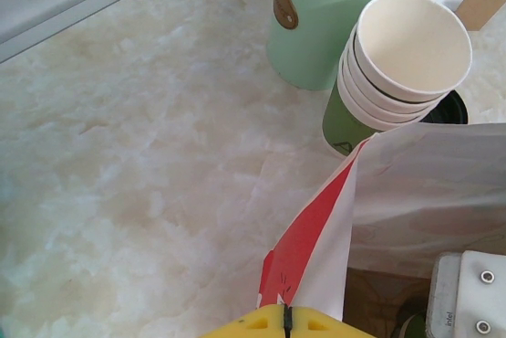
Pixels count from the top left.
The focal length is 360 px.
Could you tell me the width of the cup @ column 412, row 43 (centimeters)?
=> About 8.5 cm.
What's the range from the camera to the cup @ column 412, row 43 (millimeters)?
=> About 296 mm.
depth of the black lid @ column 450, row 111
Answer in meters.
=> About 0.397 m.
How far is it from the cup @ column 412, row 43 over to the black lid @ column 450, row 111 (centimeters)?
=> About 13.2 cm.
